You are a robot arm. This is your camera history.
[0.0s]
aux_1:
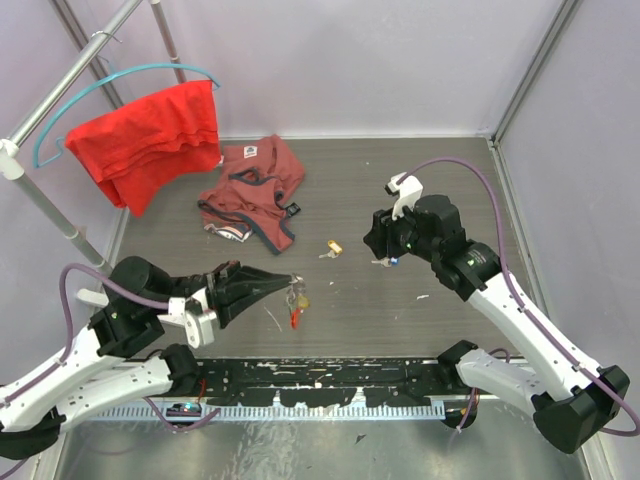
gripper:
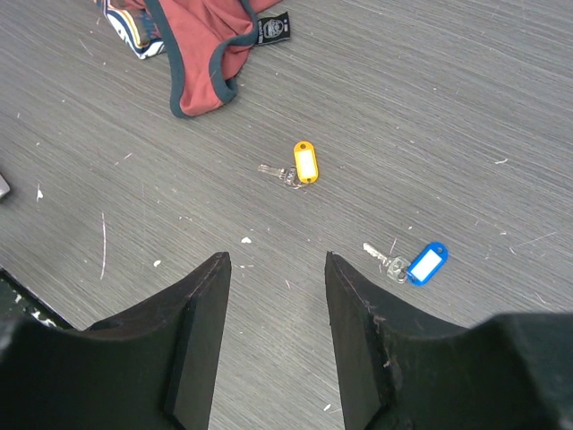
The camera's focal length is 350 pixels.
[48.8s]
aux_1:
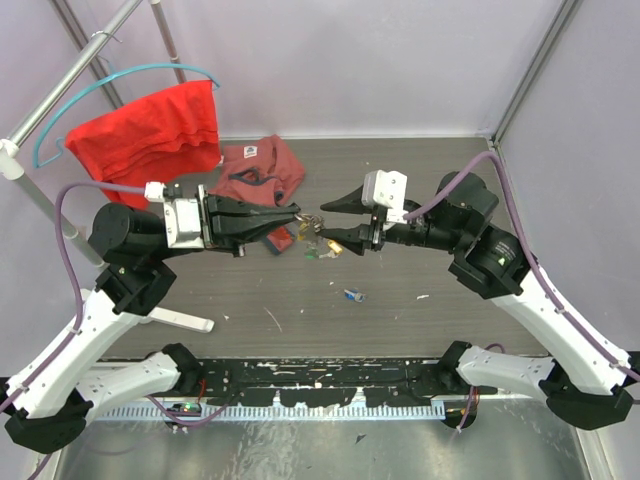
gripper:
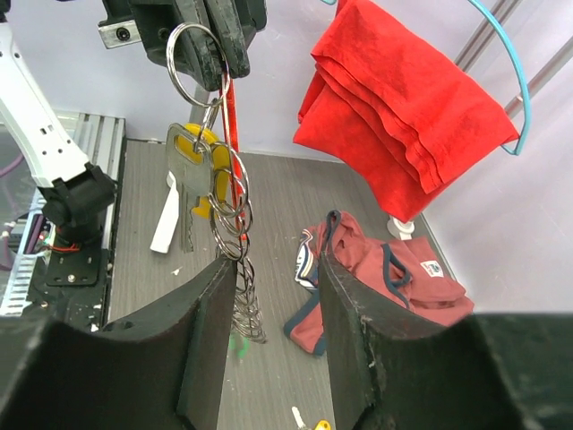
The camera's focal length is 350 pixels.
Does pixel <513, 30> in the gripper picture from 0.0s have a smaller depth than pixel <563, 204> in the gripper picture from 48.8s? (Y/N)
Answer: Y
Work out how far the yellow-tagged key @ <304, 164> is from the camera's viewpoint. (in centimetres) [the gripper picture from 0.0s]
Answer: 37.7
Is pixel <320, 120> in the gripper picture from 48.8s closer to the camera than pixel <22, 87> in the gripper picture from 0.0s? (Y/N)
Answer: N
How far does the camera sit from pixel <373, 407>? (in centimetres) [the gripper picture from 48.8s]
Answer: 6.8
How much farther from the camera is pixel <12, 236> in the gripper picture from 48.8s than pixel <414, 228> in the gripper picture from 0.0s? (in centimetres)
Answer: 19.7
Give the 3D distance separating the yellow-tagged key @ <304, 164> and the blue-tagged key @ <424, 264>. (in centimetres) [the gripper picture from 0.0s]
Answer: 15.8
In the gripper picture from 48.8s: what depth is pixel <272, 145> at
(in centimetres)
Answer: 87.6
